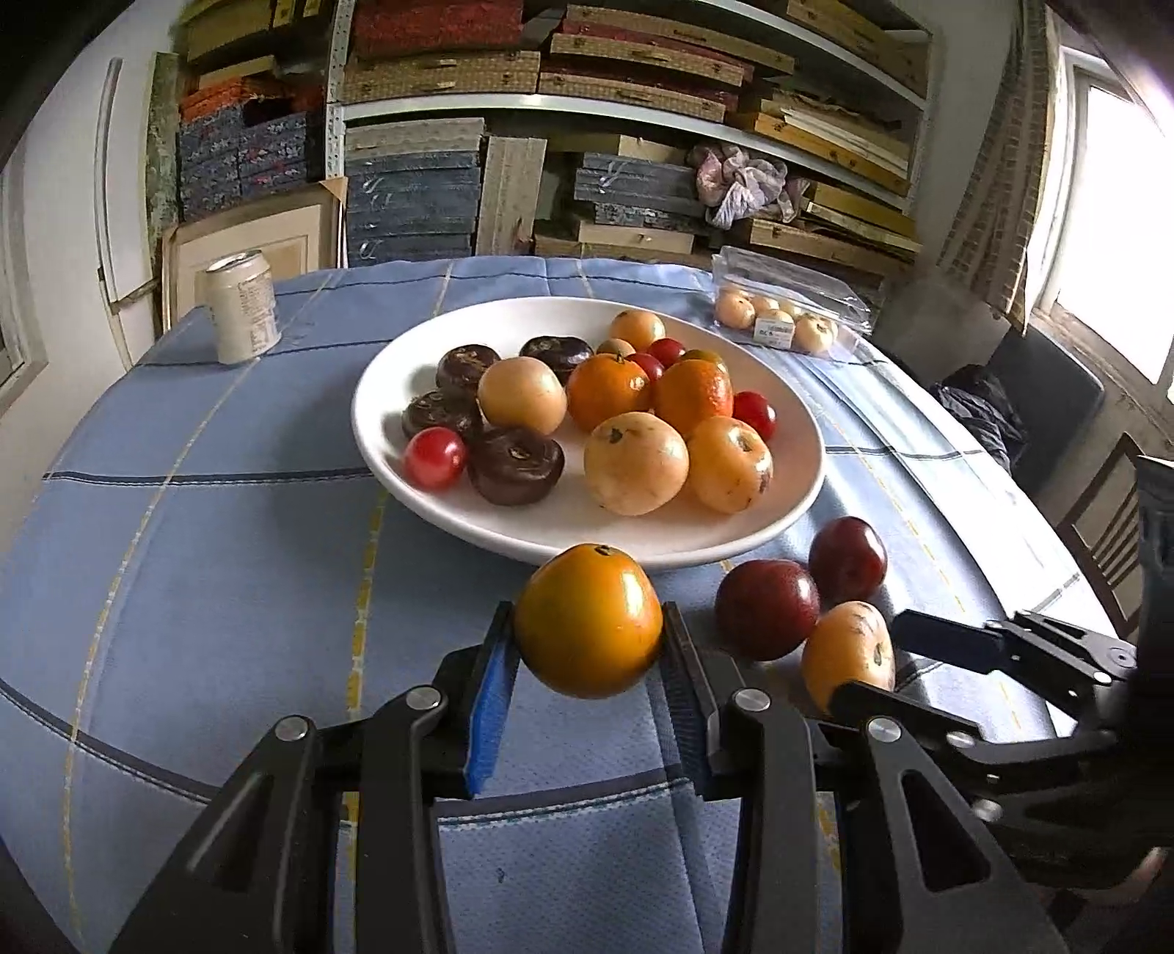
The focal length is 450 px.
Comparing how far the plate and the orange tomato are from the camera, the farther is the plate.
